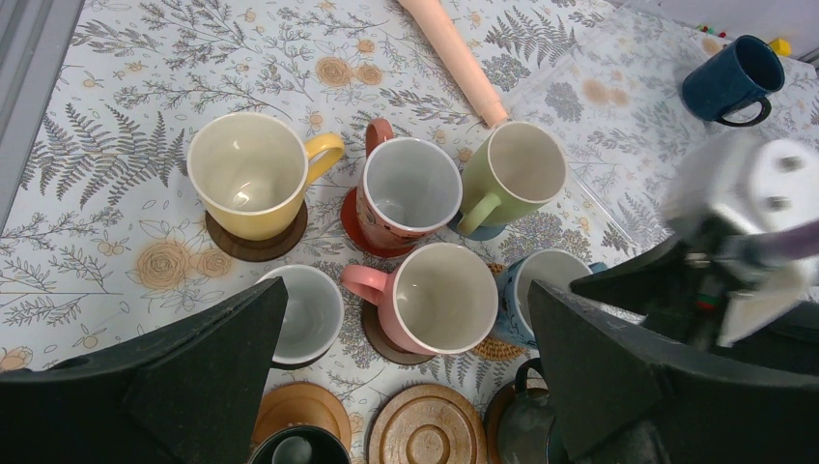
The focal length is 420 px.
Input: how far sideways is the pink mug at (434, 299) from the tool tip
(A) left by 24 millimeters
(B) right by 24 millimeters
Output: B
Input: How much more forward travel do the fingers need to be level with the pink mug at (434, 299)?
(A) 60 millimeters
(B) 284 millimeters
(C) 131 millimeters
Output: C
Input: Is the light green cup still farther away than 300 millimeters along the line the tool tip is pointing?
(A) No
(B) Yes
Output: A
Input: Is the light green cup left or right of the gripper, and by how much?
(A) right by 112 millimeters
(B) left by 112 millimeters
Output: A
